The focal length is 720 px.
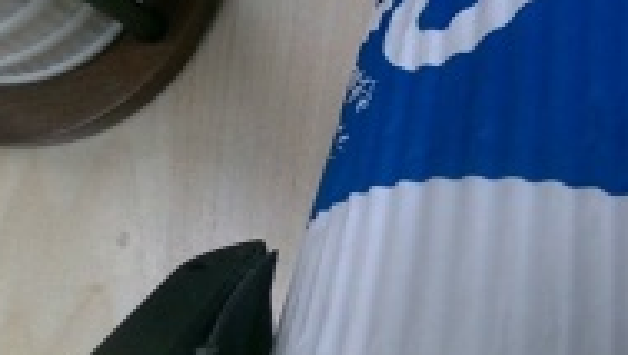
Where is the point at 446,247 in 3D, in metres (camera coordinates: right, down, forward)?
(0.011, 0.006, 0.061)

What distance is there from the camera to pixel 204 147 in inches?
7.90

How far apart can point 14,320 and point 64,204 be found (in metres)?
0.034

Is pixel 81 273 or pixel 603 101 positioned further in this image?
pixel 81 273

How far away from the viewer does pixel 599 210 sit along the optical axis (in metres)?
0.059

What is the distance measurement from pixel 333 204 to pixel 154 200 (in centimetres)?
13.4

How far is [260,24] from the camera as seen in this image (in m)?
0.201

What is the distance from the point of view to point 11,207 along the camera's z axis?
20.8cm

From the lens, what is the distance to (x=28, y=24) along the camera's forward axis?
167 mm

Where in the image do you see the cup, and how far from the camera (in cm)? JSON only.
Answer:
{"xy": [543, 204], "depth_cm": 6.0}

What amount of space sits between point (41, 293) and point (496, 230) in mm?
171

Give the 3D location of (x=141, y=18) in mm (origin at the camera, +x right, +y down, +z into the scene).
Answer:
(-39, -37, 181)

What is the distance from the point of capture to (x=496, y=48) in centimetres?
6.8

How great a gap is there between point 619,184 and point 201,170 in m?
0.151

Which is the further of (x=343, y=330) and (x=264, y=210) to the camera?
(x=264, y=210)

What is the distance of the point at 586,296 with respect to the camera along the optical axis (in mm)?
56

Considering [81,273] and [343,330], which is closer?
[343,330]

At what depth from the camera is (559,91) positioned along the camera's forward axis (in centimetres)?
6.4
